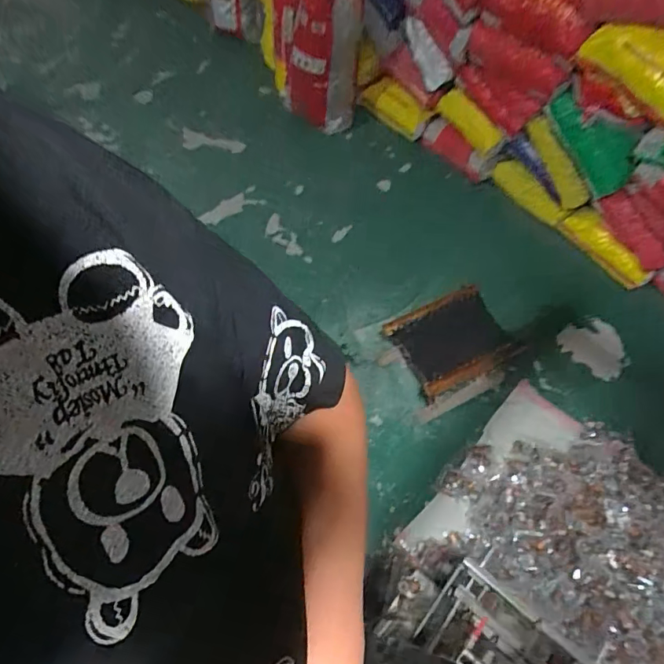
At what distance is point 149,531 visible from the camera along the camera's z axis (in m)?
0.18

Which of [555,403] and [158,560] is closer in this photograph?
[158,560]

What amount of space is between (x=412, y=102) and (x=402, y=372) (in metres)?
1.28

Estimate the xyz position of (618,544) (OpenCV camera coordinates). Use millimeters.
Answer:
(706, 524, 1119)

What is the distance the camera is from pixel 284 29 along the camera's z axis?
2.48 m

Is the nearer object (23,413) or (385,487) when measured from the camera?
(23,413)

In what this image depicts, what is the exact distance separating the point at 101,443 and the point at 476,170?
2.08 m

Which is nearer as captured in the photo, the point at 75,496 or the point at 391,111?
the point at 75,496

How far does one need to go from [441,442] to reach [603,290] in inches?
38.35

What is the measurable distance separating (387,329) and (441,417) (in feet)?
1.12

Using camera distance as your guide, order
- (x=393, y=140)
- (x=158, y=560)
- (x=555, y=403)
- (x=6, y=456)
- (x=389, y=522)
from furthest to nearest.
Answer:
(x=393, y=140), (x=555, y=403), (x=389, y=522), (x=158, y=560), (x=6, y=456)

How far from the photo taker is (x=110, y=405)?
181mm

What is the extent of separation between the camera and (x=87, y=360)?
17.7 cm

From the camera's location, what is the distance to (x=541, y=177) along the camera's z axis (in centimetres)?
175.1

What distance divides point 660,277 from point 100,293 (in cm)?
191.4

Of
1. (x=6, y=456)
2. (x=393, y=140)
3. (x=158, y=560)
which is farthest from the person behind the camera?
(x=393, y=140)

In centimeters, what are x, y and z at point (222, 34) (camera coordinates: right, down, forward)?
(-54.7, -149.1, 236.9)

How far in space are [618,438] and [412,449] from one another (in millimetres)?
609

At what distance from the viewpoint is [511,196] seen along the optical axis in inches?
75.89

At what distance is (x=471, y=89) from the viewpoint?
1.89 m

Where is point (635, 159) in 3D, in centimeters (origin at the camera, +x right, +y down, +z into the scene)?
(88.8, -50.2, 136.6)

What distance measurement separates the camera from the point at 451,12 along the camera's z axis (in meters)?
1.69

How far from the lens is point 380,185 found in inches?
81.64
